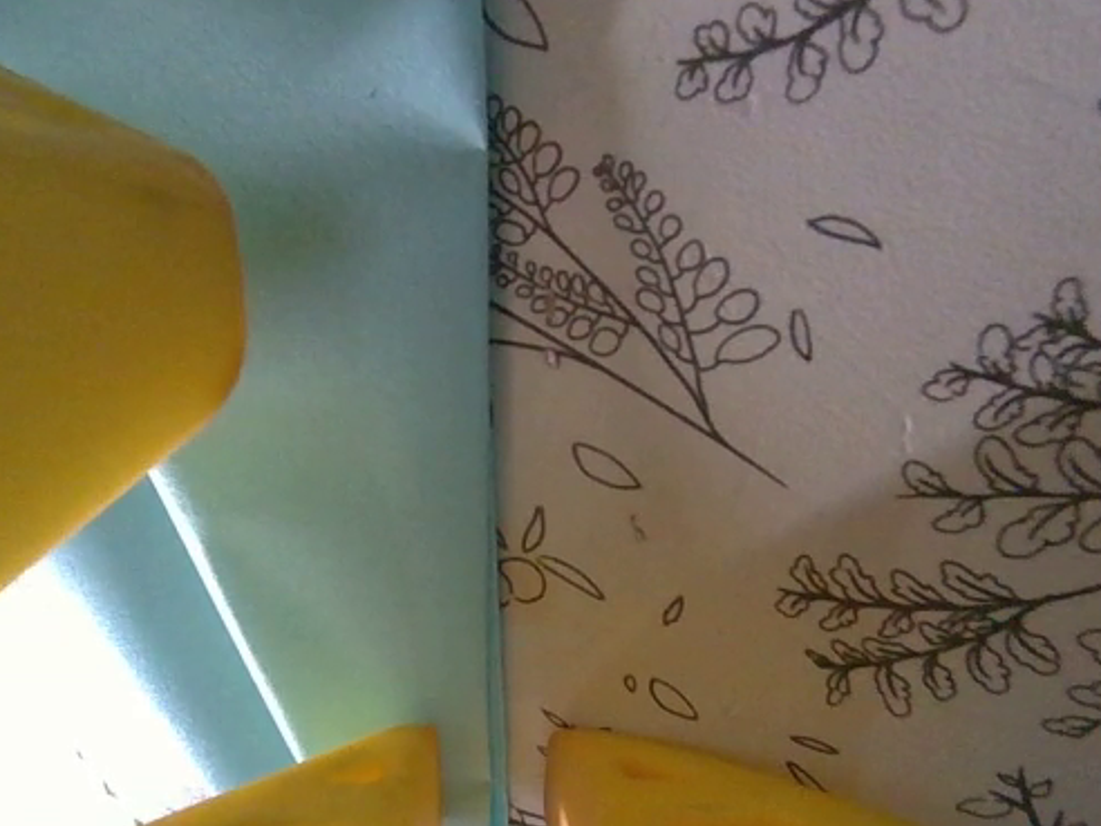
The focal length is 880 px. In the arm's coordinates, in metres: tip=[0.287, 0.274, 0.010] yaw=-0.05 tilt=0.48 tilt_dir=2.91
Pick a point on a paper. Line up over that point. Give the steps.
Paper: pixel (294, 39)
Where the gripper would land: (507, 764)
Gap right in the picture ~ -0.015 m
Gap up in the picture ~ 0.071 m
Picture right, in the arm's axes = (cos(yaw), sin(yaw)) = (cos(-0.05), sin(-0.05)) = (0.999, -0.050)
Picture up, in the arm's axes = (-sin(yaw), cos(yaw)) = (0.050, 0.999)
Move = gap right * picture right + gap up * picture up = -0.015 * (0.999, -0.050) + 0.071 * (0.050, 0.999) = (-0.011, 0.072) m
Target = tip + move = (0.287, 0.274) + (-0.011, 0.072) = (0.276, 0.346) m
Distance to move = sqrt((-0.011)**2 + 0.072**2) = 0.073 m
Lined up before moving (within 0.02 m)? 0.073 >= 0.02, so no
